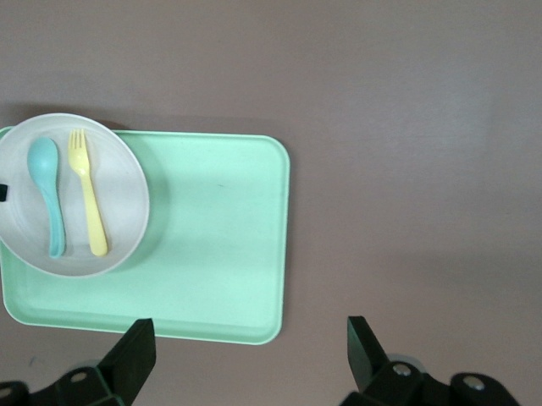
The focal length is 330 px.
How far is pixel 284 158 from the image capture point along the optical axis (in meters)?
0.385

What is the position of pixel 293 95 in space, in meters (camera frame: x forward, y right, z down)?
(0.378, 0.023, -0.126)

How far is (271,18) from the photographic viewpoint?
0.366m

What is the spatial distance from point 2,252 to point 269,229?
0.352 m

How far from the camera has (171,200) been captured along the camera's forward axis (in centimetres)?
40.7

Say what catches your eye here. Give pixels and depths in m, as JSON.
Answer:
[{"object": "fork", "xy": [89, 204], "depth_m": 0.404}, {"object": "tray", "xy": [221, 238], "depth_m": 0.410}]

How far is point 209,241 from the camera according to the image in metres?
0.412

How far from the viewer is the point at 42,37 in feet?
1.280

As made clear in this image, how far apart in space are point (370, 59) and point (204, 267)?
0.317m

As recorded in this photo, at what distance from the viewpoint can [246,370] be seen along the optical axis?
1.449 feet

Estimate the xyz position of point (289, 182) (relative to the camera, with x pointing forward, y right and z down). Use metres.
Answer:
(0.394, 0.019, -0.026)

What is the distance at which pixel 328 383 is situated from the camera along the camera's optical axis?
1.428 feet

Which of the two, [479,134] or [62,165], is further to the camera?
[62,165]

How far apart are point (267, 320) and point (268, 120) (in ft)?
0.824

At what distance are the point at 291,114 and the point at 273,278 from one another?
7.94 inches

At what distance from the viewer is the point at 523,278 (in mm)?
391

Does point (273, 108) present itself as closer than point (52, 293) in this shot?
Yes

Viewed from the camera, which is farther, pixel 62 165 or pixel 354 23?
pixel 62 165
